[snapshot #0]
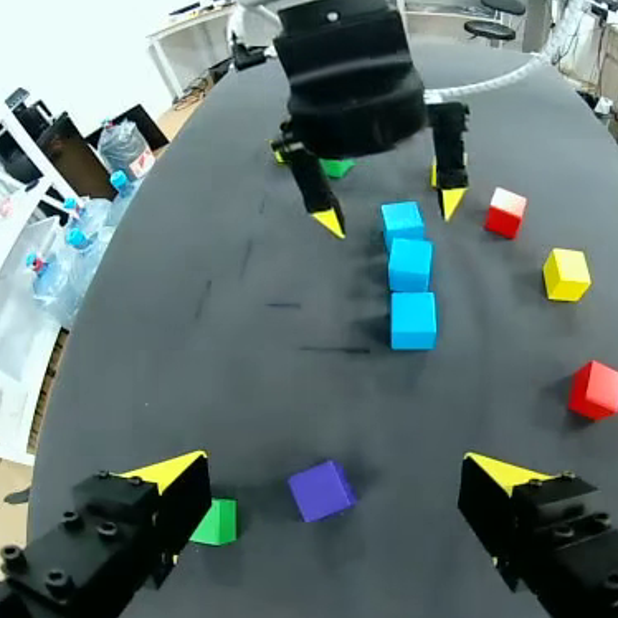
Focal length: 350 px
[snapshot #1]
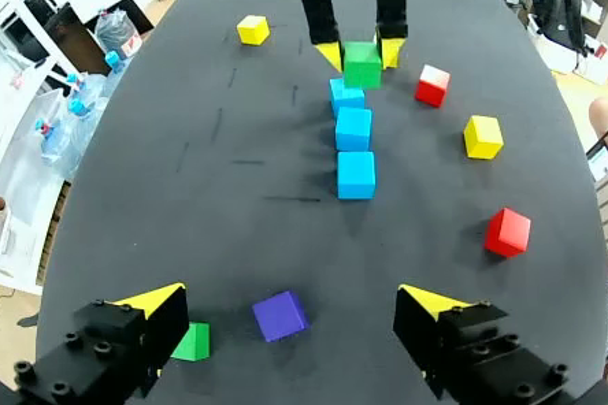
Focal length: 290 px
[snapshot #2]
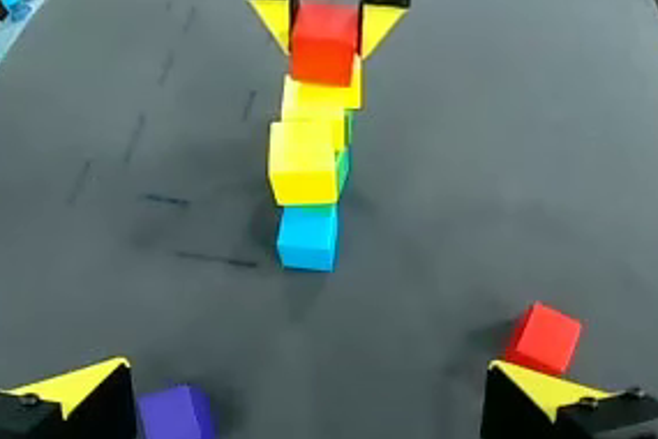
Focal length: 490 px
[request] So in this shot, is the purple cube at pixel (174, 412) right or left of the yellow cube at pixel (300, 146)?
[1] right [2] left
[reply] 2
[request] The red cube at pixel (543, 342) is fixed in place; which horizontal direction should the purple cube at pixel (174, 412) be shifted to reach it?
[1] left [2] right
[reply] 2
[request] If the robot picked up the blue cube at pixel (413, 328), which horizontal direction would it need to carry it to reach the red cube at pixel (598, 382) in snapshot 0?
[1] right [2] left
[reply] 1
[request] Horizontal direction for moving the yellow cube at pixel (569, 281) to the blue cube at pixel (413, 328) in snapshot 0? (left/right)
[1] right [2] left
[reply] 2
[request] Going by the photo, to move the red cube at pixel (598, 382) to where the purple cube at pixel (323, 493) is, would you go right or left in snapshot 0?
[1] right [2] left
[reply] 2
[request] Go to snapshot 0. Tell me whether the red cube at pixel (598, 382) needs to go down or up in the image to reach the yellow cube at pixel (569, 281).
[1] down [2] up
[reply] 2
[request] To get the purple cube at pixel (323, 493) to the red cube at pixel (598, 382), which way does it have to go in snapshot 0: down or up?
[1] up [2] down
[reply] 1
